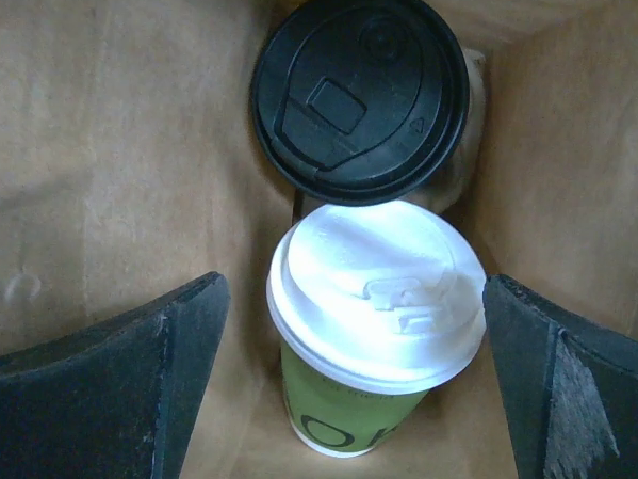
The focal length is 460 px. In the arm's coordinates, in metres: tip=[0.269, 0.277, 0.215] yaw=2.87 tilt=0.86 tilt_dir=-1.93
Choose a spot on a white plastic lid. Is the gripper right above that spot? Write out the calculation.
White plastic lid: pixel (374, 286)
Where the gripper would land: (350, 277)
Gap right in the image ≈ 0.008 m
Gap up in the image ≈ -0.004 m
Image right, in the arm's axes = (cos(yaw), sin(yaw)) = (cos(2.87), sin(2.87)) = (-0.963, 0.268)
Image up, in the arm's axes = (-sin(yaw), cos(yaw)) = (-0.268, -0.963)
Move = gap right · image right + gap up · image up = 0.008 · (-0.963, 0.268) + (-0.004) · (-0.268, -0.963) = (-0.007, 0.006) m
Target = tip + move = (0.269, 0.277) + (-0.007, 0.006) = (0.262, 0.283) m
Length of the move = √((-0.007)² + 0.006²) = 0.009 m
Lined up (within 0.02 m)? 0.009 < 0.02, so yes
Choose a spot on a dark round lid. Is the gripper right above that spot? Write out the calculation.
Dark round lid: pixel (361, 90)
Where the gripper would land: (350, 277)
Gap right in the image ≈ 0.005 m
Gap up in the image ≈ 0.067 m
Image right, in the arm's axes = (cos(yaw), sin(yaw)) = (cos(2.87), sin(2.87)) = (-0.963, 0.268)
Image up, in the arm's axes = (-sin(yaw), cos(yaw)) = (-0.268, -0.963)
Move = gap right · image right + gap up · image up = 0.005 · (-0.963, 0.268) + 0.067 · (-0.268, -0.963) = (-0.023, -0.063) m
Target = tip + move = (0.269, 0.277) + (-0.023, -0.063) = (0.246, 0.214) m
Length of the move = √((-0.023)² + (-0.063)²) = 0.067 m
Lined up (within 0.02 m)? 0.067 ≥ 0.02, so no
